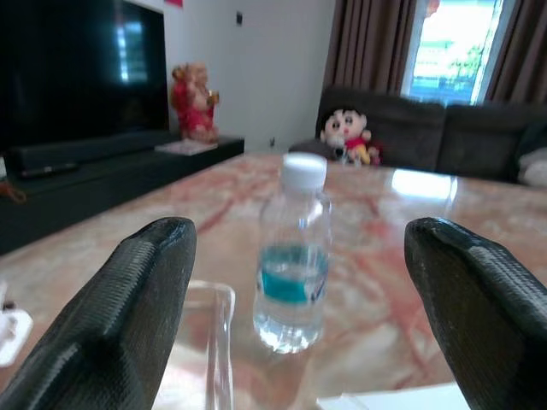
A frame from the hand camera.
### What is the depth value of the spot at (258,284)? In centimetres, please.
Roughly 24.0 centimetres

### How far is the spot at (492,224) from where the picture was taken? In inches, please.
Roughly 22.2 inches

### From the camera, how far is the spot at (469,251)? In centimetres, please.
Roughly 7.3 centimetres

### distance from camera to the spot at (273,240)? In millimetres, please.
Roughly 227 millimetres

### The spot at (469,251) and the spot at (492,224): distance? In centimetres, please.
Roughly 58.2 centimetres

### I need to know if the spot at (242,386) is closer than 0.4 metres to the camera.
Yep

